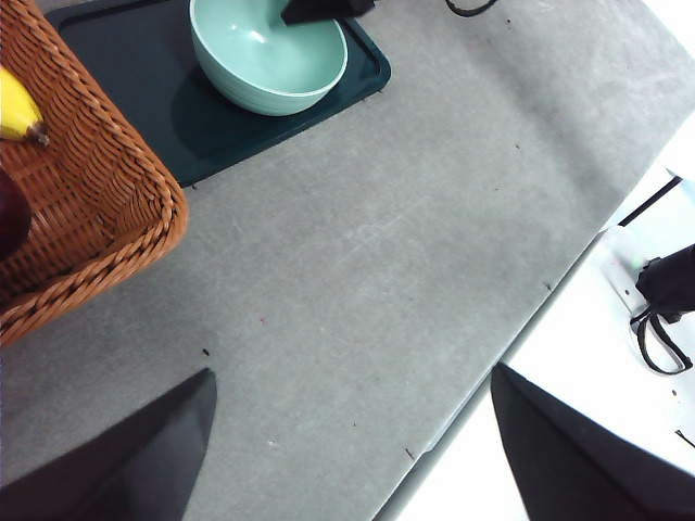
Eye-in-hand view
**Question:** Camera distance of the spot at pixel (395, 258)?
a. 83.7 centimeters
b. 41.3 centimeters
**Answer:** b

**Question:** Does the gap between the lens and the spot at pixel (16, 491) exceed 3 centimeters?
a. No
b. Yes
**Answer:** b

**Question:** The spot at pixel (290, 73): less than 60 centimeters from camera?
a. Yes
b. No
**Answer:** a

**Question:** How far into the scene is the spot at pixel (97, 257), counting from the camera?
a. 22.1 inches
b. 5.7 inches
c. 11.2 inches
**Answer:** c

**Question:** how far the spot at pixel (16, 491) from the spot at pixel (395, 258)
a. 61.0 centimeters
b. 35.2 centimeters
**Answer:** b

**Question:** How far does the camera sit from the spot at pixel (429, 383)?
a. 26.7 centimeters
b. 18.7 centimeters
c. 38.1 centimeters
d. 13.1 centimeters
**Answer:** c

